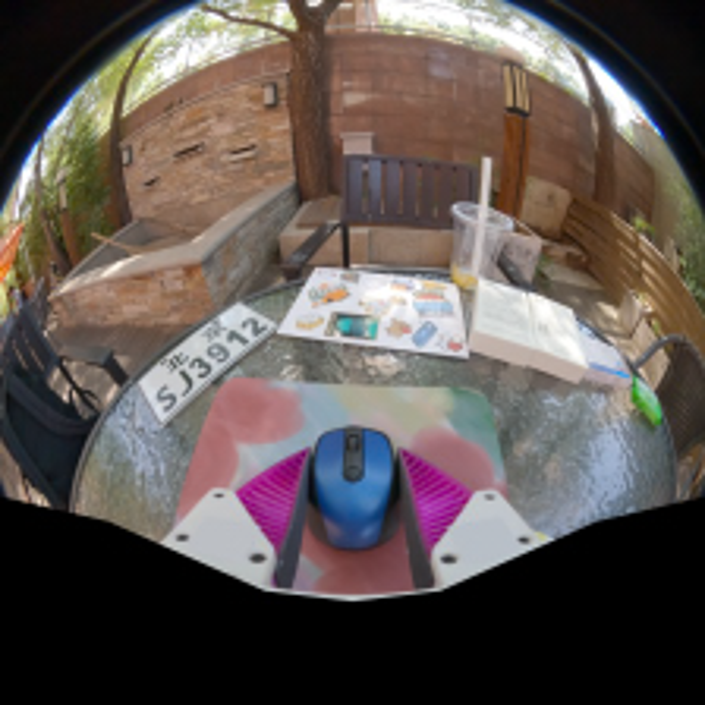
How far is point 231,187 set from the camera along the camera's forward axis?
2460 millimetres

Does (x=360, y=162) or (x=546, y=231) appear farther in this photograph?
(x=546, y=231)

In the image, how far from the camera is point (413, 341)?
28.8 cm

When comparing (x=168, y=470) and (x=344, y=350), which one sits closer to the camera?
(x=168, y=470)

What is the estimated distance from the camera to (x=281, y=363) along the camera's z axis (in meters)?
0.271

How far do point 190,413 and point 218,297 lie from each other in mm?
1383

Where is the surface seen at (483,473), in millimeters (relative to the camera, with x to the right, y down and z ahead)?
(102, 96, 183)

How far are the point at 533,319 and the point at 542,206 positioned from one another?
3.301 metres

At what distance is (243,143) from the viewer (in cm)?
209.5

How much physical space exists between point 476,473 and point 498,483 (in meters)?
0.021

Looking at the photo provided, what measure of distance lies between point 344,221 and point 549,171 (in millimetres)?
3073

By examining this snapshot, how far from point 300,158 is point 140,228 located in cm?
263.0

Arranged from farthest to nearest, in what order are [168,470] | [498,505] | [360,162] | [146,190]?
[146,190] > [360,162] > [168,470] > [498,505]

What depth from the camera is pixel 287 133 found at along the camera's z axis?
6.710 feet

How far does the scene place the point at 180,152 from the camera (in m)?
2.054

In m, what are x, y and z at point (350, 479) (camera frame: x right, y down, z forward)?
(-0.001, 0.062, 0.124)

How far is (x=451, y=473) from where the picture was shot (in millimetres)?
186

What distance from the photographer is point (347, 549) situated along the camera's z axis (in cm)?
14.5

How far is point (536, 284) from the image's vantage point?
1823mm

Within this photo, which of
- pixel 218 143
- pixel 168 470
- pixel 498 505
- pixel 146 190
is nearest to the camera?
pixel 498 505

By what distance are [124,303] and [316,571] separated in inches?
83.85

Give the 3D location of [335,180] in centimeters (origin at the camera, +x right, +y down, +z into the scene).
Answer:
(-19.7, -189.8, 264.0)

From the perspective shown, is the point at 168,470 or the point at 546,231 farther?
the point at 546,231
